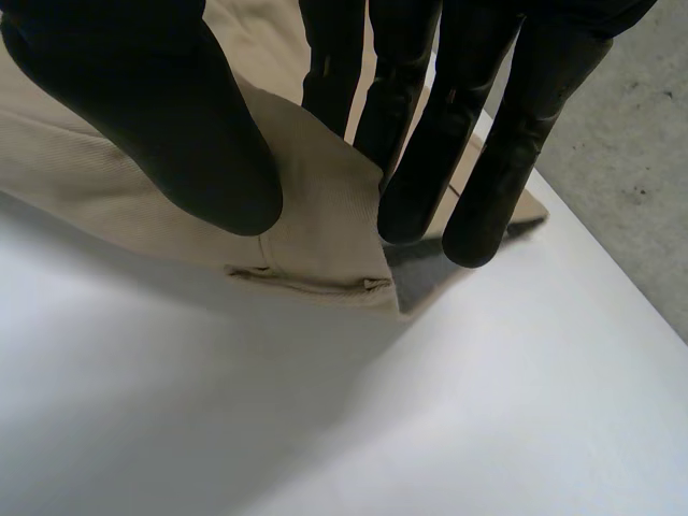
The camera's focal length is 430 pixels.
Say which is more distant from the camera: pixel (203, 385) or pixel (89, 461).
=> pixel (203, 385)
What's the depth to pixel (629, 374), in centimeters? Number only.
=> 34.8
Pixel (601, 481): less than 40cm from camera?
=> yes
